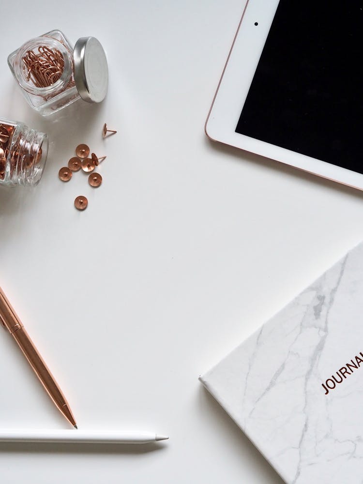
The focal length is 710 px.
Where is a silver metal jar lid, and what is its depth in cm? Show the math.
Location: (90, 69)
Endpoints: (86, 37), (94, 102)
Size in the image = sqrt((94 - 86)^2 + (102 - 37)^2) = 65 px
Physical size: about 4.5 cm
Depth = focal length * physical size / size in the image = 710 * 4.5 / 65 = 49.2 cm
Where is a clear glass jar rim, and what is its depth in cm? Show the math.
Location: (64, 74)
Endpoints: (42, 36), (47, 95)
Size in the image = sqrt((47 - 42)^2 + (95 - 36)^2) = 59 px
Physical size: about 4.1 cm
Depth = focal length * physical size / size in the image = 710 * 4.1 / 59 = 49.3 cm
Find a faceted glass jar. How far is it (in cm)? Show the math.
Location: (37, 87)
Endpoints: (38, 37), (53, 112)
Size in the image = sqrt((53 - 38)^2 + (112 - 37)^2) = 76 px
Physical size: about 5.3 cm
Depth = focal length * physical size / size in the image = 710 * 5.3 / 76 = 49.5 cm
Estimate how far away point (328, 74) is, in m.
0.510
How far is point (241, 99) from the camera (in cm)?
51.3
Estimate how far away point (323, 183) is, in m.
0.515
